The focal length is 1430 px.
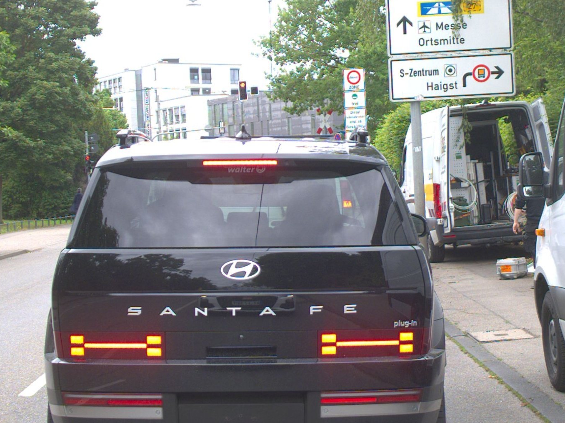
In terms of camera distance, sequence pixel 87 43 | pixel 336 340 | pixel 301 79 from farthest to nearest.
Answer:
pixel 301 79 > pixel 87 43 > pixel 336 340

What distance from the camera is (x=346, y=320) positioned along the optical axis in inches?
237

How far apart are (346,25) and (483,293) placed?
4635 centimetres

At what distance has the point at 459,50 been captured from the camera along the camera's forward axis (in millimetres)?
22791

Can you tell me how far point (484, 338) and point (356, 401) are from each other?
25.0 ft

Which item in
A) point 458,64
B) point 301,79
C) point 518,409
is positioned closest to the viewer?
point 518,409

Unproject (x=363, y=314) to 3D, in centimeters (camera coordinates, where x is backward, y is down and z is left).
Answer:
(-611, 44, -35)

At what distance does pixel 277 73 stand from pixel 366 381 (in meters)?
59.2

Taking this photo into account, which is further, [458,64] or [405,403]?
[458,64]

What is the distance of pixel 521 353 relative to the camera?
1210 centimetres

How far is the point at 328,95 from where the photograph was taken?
63.2 m

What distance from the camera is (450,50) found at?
74.9 ft

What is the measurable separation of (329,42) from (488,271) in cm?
4348

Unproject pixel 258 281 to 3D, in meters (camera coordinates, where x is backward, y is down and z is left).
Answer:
(-5.96, 0.29, 0.10)

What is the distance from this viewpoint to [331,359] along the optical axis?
6.02 meters

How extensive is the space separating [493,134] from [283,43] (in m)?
37.4

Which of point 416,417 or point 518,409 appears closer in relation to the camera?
point 416,417

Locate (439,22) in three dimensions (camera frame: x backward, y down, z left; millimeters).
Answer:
(-22828, -3017, -2511)

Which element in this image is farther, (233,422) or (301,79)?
(301,79)

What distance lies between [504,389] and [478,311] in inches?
217

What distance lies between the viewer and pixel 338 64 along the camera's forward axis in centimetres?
6329

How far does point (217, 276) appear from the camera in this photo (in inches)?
236

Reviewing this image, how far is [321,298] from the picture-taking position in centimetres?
599
